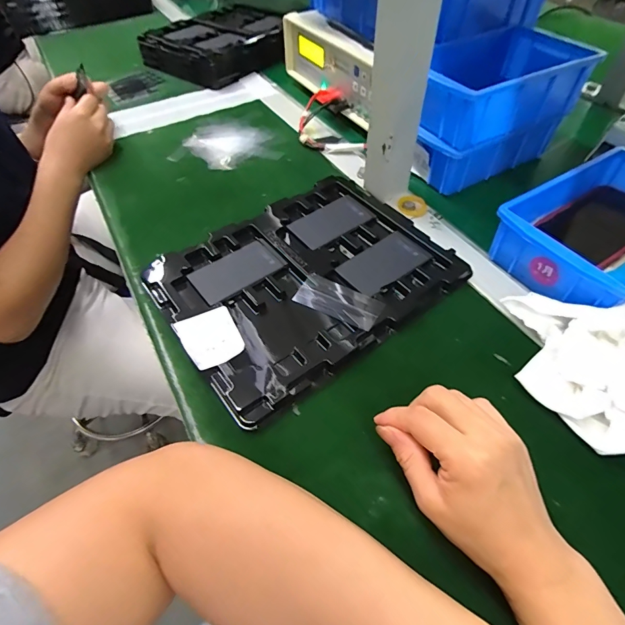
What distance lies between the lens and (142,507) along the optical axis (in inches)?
8.50

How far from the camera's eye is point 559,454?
29.3 cm

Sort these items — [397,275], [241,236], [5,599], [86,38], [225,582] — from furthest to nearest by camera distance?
[86,38]
[241,236]
[397,275]
[225,582]
[5,599]

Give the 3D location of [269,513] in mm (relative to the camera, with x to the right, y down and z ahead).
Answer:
(-25, 118, 228)

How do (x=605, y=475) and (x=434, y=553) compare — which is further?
(x=605, y=475)

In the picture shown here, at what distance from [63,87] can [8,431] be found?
3.300 feet

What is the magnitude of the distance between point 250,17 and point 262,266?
680 mm

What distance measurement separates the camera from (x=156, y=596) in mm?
212

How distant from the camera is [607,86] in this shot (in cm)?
61.8

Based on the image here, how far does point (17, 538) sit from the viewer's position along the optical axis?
7.85 inches

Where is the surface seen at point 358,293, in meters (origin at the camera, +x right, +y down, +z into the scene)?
(0.045, -0.018, 0.386)

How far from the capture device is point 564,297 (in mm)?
359

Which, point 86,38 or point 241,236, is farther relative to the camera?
point 86,38

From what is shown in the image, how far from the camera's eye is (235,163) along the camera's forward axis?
549 millimetres

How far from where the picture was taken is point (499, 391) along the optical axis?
326 mm

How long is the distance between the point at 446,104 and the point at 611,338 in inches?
10.99

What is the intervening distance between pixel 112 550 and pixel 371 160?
43.6 cm

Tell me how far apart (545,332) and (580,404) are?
0.071 meters

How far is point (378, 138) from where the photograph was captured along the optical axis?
42.5 cm

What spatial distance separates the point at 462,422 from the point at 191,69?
727mm

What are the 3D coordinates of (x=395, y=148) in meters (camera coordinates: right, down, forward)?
(0.092, -0.180, 0.427)

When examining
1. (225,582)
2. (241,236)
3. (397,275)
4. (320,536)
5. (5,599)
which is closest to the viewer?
(5,599)

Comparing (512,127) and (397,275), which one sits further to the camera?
(512,127)
